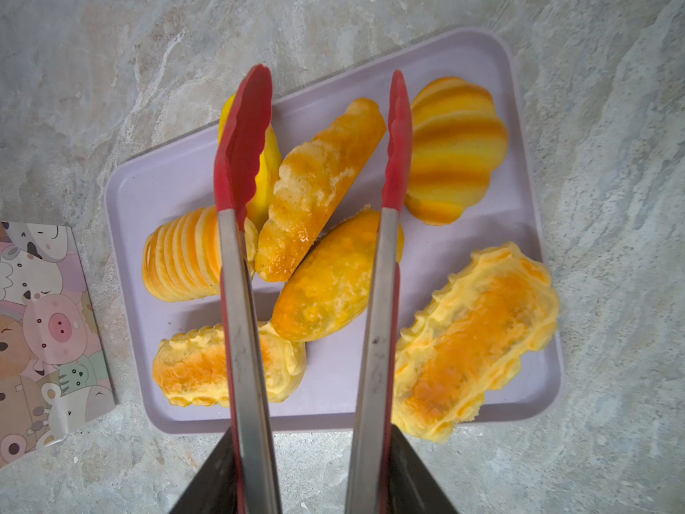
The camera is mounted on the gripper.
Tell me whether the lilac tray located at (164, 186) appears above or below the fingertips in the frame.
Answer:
above
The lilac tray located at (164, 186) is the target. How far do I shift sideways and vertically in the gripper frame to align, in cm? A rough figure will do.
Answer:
left by 15 cm; up by 3 cm
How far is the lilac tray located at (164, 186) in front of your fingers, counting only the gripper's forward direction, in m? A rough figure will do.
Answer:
around 0.24 m
